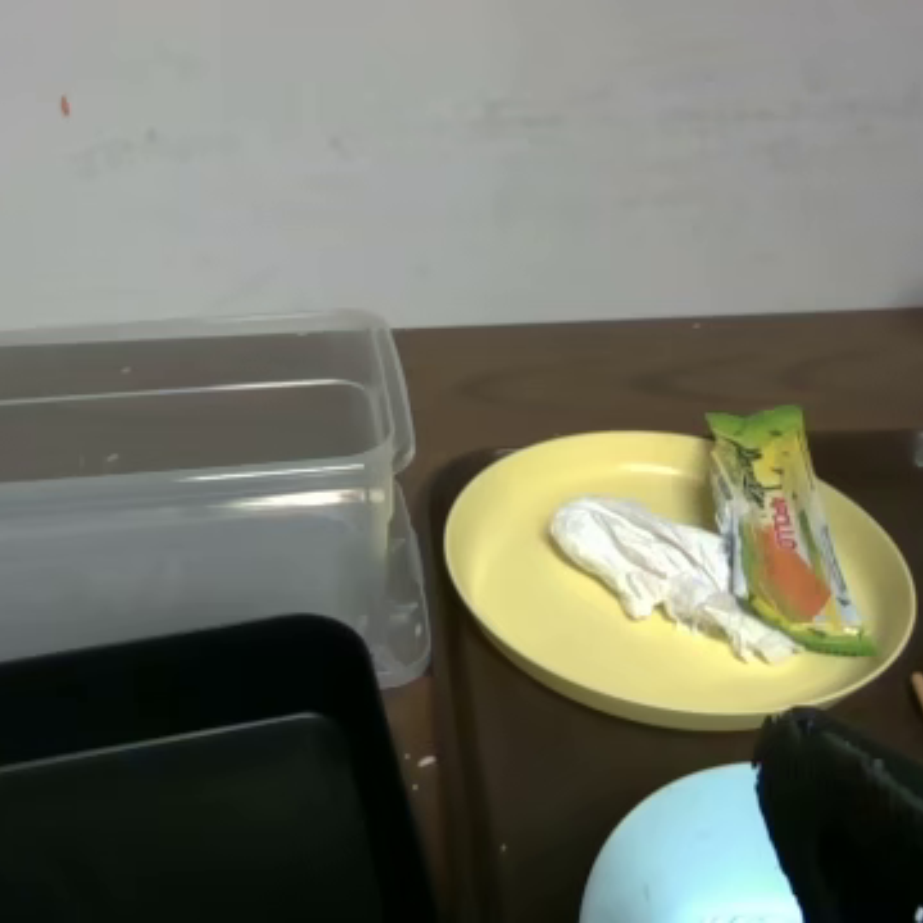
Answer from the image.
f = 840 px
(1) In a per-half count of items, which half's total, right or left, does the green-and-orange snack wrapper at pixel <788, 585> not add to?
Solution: Left
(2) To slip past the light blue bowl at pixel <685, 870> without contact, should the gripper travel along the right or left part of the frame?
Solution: Left
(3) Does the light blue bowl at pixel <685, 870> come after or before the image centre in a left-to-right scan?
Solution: After
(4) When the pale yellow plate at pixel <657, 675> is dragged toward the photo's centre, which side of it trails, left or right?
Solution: Right
